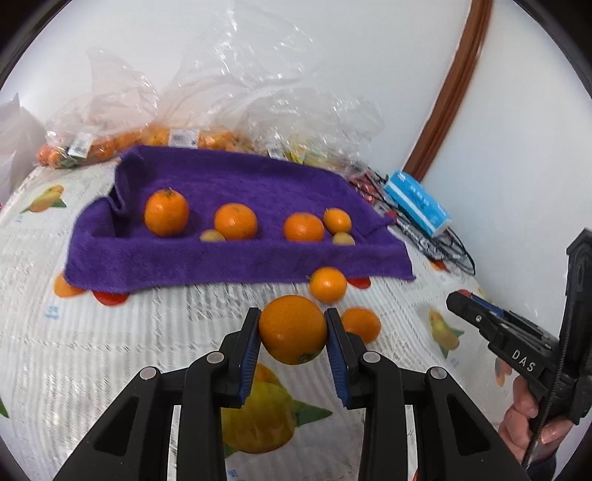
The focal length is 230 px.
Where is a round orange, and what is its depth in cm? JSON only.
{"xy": [292, 326], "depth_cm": 9.4}
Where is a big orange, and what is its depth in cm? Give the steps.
Location: (235, 221)
Edges: (214, 222), (257, 222)
Apparent size = 257 - 214 = 43 px
True size ≈ 4.1 cm
Depth = focal length · true size / apparent size = 230 · 4.1 / 43 = 21.9 cm
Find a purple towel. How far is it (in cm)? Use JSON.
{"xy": [114, 254], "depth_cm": 12.4}
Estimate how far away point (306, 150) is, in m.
0.359
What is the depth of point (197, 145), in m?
0.325
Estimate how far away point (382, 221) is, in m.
0.291
